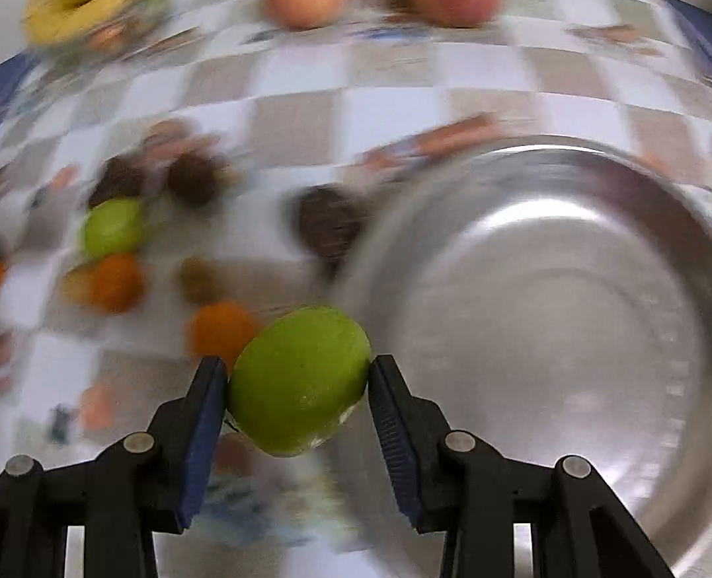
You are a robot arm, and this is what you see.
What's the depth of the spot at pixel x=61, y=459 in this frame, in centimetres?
approximately 18 cm
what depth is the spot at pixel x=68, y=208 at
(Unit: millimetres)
approximately 253 mm
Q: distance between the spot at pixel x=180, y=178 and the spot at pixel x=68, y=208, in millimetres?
approximately 127 mm
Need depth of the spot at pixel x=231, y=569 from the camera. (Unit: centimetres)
approximately 16 cm
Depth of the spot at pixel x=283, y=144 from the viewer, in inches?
approximately 10 in
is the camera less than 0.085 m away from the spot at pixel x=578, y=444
no
